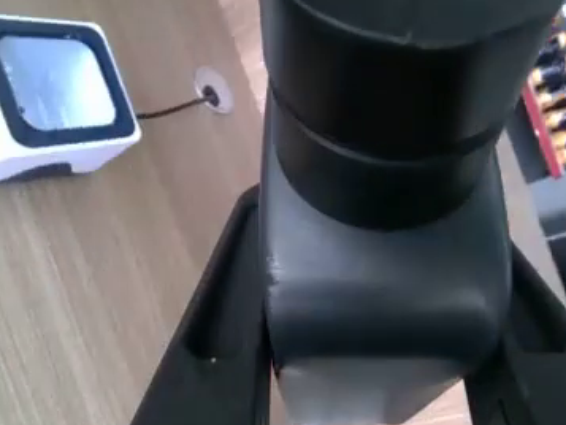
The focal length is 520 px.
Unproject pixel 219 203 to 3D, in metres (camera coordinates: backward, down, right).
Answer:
(-0.537, -0.009, -0.064)

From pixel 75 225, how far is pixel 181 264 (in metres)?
0.105

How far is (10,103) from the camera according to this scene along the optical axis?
0.313 m

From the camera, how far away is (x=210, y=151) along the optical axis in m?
0.551

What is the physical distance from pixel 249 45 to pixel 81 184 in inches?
12.74

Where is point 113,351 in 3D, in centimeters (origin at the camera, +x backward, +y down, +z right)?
(-38.7, 10.3, -12.5)

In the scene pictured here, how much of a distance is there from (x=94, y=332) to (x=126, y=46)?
27.1 centimetres

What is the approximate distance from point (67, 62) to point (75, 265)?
14.2 cm

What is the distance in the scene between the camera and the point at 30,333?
0.342 meters

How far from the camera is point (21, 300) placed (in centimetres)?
34.4

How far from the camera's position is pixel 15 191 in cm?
36.3

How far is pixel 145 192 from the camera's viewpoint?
460mm

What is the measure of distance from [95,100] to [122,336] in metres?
0.175

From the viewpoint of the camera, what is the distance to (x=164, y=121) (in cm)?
51.0

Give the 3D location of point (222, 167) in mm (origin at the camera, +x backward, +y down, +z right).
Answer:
(-561, -48, -63)

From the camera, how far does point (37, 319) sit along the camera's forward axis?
348mm

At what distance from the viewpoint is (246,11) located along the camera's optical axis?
25.34 inches
